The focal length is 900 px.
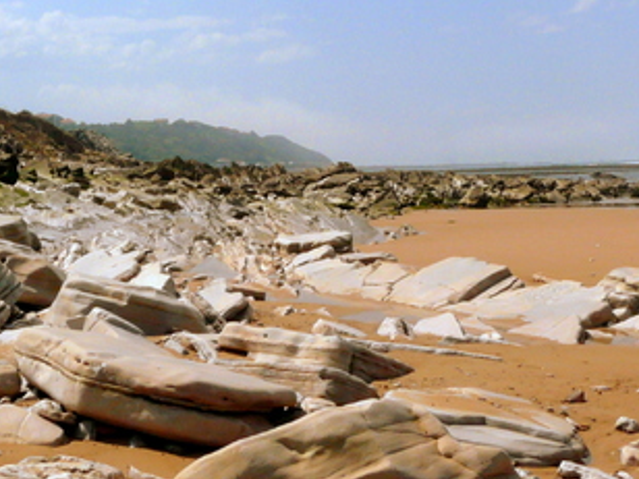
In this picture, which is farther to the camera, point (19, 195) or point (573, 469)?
point (19, 195)

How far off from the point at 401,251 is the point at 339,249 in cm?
285

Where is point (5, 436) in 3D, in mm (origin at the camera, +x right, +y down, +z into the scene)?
(-2001, 1252, 5599)

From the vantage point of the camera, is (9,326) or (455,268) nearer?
(9,326)

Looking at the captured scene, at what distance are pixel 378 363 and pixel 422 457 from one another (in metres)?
3.24

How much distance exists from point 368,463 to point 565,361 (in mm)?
5116

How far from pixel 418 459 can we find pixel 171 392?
1.69 meters

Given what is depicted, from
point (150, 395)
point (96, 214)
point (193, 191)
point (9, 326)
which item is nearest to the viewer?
point (150, 395)

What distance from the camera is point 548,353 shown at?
9596mm

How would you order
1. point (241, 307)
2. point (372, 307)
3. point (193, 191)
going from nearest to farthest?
point (241, 307) < point (372, 307) < point (193, 191)

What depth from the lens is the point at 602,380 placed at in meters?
8.37

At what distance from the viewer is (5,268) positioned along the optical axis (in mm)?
9048

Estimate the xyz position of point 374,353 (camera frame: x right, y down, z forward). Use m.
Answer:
(0.47, 1.00, 7.97)

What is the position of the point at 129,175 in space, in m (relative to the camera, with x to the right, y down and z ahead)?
(-6.59, -2.22, 30.59)

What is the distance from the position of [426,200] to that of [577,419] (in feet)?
86.1

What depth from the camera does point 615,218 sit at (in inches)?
1006

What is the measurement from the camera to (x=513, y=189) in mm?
36905

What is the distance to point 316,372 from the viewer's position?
267 inches

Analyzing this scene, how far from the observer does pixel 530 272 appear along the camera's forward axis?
1570 centimetres

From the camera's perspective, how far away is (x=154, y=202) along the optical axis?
23.5 meters

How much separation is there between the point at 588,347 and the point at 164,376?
586 cm

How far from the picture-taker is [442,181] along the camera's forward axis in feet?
139

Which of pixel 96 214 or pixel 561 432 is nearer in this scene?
pixel 561 432
